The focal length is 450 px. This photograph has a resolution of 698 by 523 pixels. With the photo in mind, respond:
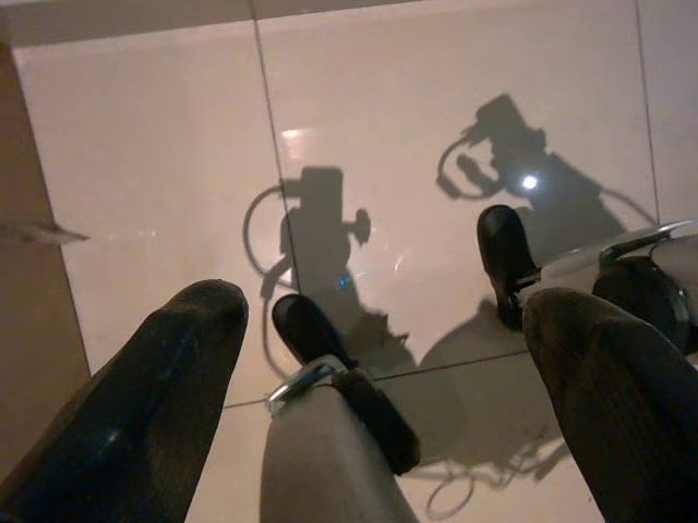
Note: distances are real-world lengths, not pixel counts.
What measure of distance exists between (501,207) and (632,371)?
613mm

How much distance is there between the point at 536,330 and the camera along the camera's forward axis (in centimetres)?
9.8

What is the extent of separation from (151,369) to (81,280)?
645 millimetres

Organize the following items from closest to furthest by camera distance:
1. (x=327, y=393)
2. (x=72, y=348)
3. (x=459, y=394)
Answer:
(x=327, y=393)
(x=72, y=348)
(x=459, y=394)

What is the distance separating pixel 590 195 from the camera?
662mm

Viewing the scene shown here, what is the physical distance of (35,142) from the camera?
57.8 cm

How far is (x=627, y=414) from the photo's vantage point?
68mm

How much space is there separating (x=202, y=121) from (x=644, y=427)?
635mm

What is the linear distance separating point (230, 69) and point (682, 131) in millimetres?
666

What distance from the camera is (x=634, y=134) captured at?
0.657 meters

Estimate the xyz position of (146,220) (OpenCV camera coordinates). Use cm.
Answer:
(-28.5, -5.6, 61.3)

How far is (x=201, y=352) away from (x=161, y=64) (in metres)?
0.636

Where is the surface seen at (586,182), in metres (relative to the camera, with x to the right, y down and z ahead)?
(0.349, -0.117, 0.659)

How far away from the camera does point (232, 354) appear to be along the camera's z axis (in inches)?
3.64

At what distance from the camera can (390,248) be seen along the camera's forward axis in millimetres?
649

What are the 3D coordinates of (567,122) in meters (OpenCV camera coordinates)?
(0.316, -0.203, 0.649)

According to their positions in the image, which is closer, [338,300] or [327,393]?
[327,393]

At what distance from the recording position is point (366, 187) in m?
0.637

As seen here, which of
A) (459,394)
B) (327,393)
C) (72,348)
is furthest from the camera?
(459,394)

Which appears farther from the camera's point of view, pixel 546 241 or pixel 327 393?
pixel 546 241

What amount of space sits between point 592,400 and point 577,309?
0.66 inches

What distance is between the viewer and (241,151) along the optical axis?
0.616 metres

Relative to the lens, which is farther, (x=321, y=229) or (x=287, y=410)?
(x=321, y=229)
